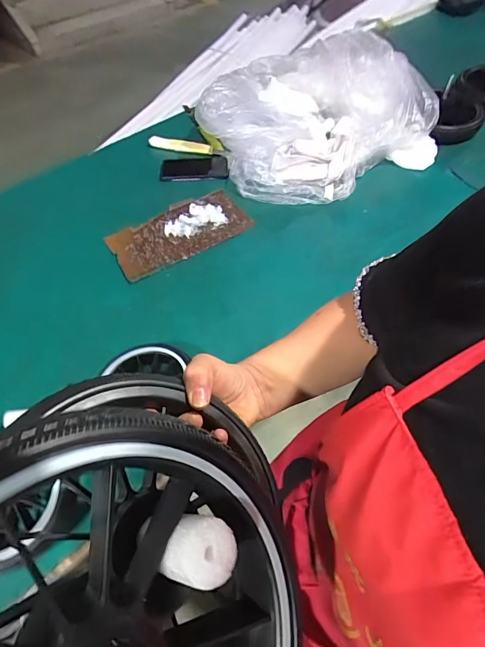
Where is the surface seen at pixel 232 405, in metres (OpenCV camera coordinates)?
(-0.009, 0.078, 0.354)

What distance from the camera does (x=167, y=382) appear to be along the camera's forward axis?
0.31 meters

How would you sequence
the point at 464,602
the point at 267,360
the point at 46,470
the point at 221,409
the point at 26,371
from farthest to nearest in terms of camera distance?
the point at 26,371 > the point at 267,360 > the point at 221,409 > the point at 464,602 > the point at 46,470

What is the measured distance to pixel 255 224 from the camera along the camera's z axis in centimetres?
81.6

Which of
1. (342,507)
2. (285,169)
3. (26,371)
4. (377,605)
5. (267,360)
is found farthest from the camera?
(285,169)

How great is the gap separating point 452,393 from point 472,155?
36.52 inches

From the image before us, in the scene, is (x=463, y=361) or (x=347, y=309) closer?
(x=463, y=361)

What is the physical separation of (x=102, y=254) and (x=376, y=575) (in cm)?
70.3

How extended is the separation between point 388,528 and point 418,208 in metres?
0.76

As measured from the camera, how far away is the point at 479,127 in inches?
36.83

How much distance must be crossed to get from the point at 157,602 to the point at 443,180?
97.8cm

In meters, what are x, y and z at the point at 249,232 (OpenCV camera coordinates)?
(0.014, -0.194, 0.807)

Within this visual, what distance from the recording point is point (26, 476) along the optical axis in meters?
0.16

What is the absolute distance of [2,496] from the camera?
6.01 inches

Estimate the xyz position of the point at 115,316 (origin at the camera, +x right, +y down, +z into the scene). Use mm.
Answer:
(-231, -13, 686)

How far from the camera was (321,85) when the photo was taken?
97.4 centimetres

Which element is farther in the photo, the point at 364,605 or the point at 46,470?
the point at 364,605

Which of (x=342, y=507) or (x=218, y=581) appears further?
(x=342, y=507)

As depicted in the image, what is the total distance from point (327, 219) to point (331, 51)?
0.48 meters

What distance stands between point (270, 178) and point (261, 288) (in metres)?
0.28

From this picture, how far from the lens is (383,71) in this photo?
880 millimetres

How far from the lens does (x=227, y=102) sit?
841mm

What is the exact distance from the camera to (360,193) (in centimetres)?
86.1
